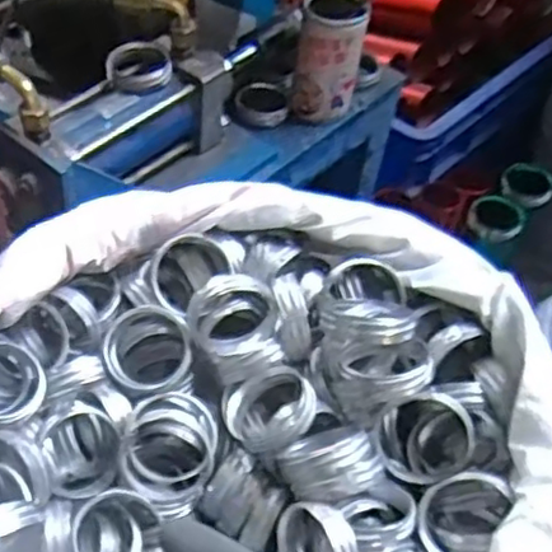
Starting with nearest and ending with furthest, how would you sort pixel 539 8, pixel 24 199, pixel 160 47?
pixel 24 199 < pixel 160 47 < pixel 539 8

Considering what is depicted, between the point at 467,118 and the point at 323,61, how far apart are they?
1.065 ft

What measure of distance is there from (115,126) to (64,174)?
9.9 centimetres

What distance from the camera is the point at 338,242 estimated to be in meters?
0.554

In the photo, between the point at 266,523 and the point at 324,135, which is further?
the point at 324,135

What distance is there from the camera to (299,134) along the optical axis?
83.9 cm

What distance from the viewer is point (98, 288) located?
1.901 ft

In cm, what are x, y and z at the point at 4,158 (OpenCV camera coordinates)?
(-22.7, -9.8, 62.8)

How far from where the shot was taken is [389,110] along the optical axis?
37.34 inches

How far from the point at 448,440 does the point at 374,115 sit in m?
0.494

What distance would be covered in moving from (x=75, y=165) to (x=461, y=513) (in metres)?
0.385

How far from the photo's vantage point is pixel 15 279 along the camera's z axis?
0.486m

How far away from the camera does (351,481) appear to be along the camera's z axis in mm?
443

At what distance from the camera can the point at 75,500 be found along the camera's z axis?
43.8 cm

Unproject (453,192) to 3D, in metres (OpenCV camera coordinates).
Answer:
(0.215, -0.097, 1.028)

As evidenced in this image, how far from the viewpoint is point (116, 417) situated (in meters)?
0.479

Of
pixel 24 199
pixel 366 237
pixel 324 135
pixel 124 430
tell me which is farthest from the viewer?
pixel 324 135

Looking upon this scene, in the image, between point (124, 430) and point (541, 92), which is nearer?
point (124, 430)

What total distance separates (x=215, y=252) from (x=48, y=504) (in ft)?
0.689

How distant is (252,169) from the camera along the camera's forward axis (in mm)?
788

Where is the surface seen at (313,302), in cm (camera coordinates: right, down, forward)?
(2.4, 2.0, 53.3)

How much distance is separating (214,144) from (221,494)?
412 millimetres

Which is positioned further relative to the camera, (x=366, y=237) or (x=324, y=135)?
(x=324, y=135)
